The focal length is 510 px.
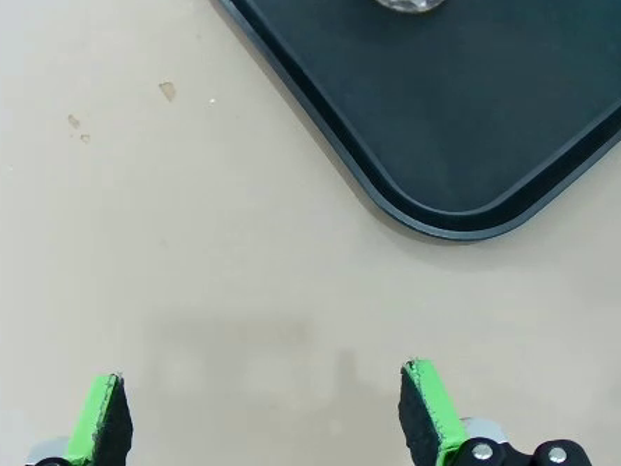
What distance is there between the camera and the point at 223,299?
248 mm

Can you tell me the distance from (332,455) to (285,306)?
0.08 m

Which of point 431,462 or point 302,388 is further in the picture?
point 302,388

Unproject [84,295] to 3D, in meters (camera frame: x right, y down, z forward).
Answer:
(-0.120, 0.033, 0.250)

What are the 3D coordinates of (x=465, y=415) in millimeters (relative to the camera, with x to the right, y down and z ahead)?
(79, 91, 237)

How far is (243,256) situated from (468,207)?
0.12 metres

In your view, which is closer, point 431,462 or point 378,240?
point 431,462

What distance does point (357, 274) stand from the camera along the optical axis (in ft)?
0.81

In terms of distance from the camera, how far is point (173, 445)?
23.8cm

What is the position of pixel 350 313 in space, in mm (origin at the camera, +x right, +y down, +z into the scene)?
(20, 39, 246)

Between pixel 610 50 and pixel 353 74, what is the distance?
0.522ft

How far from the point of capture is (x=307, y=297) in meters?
0.25

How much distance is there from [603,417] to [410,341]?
0.402 ft

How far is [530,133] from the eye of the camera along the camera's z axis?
249mm

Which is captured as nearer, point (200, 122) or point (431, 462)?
point (431, 462)

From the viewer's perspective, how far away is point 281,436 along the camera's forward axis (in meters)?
0.24

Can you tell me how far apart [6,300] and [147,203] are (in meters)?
0.10

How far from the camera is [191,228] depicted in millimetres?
253

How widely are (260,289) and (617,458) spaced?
0.22 meters

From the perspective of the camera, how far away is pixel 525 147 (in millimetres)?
249

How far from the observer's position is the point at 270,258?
0.821 ft
